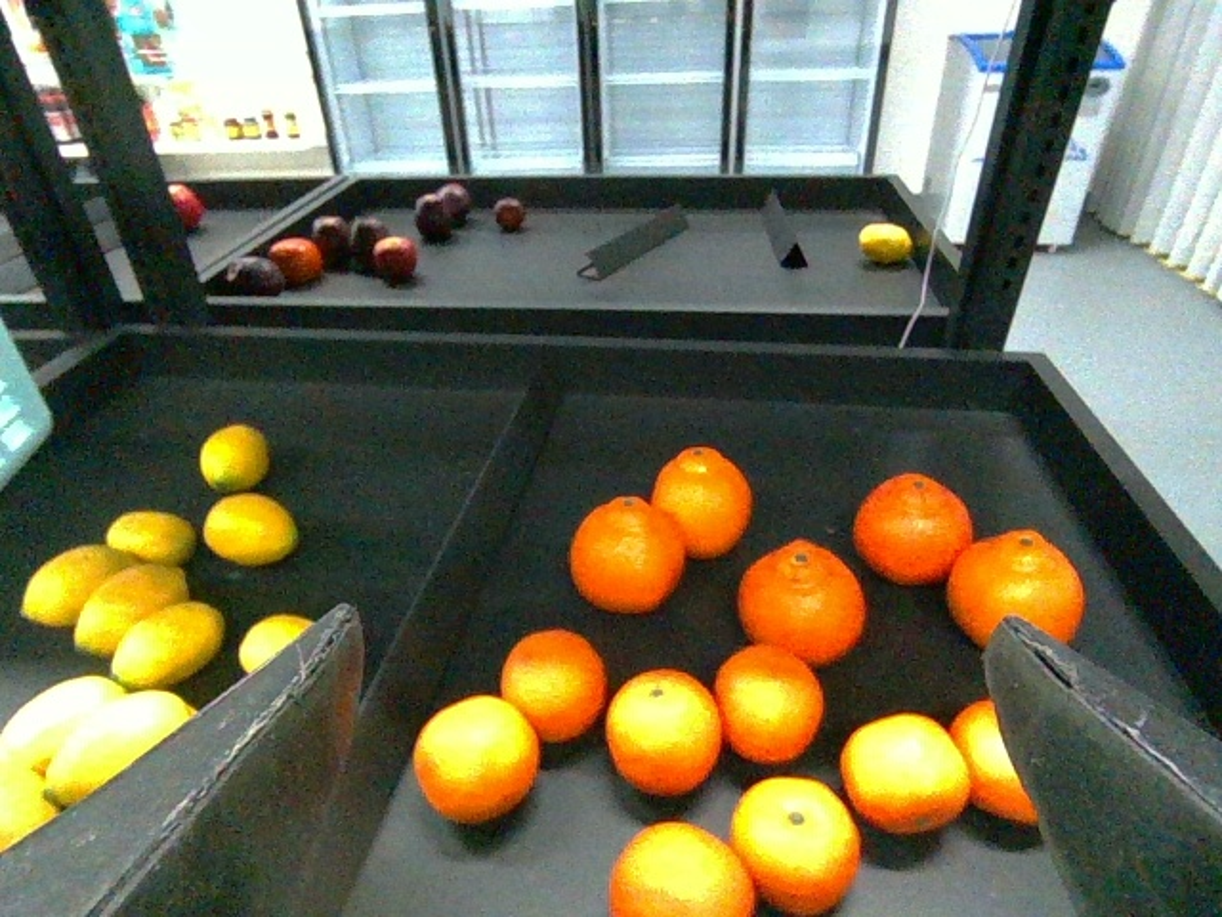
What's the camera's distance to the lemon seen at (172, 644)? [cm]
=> 57.1
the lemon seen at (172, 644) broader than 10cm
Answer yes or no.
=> no
